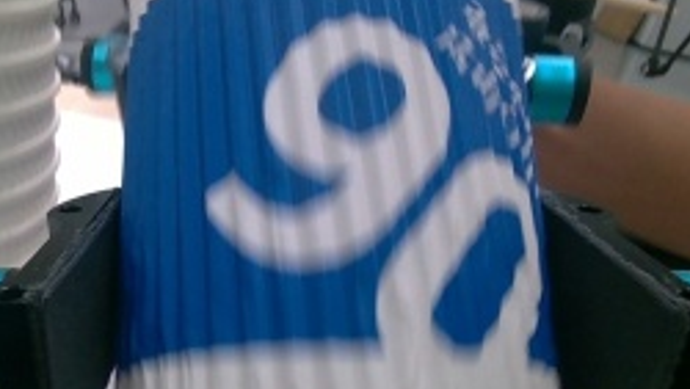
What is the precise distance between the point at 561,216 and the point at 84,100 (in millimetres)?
504

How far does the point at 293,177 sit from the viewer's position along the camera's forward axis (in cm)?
7.6

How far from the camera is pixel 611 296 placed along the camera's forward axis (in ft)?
0.268

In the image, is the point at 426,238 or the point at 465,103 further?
the point at 465,103

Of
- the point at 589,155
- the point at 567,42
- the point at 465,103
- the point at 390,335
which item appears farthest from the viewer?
the point at 589,155

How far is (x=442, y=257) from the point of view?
76 mm

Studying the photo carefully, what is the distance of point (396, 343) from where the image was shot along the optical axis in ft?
0.237

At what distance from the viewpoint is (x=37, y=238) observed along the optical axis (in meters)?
0.202

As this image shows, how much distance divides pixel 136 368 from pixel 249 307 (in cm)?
1.8

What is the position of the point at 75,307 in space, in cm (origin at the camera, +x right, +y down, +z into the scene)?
(-3.6, 1.5, 7.5)

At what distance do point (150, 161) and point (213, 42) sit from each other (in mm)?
22

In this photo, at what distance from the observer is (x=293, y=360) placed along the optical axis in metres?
0.082

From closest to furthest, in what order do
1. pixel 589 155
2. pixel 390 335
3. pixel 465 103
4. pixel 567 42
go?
pixel 390 335
pixel 465 103
pixel 567 42
pixel 589 155

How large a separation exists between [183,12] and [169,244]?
0.133ft

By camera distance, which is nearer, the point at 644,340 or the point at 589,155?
the point at 644,340

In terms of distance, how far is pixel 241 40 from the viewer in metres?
0.084

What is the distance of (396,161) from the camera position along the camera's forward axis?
7.7cm

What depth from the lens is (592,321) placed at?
85mm

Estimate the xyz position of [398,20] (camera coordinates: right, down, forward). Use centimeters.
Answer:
(0.8, -2.8, 9.8)

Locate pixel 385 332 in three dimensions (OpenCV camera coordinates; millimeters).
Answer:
(5, 17, 72)

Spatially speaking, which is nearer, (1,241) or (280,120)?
(280,120)

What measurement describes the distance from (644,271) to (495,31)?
50mm
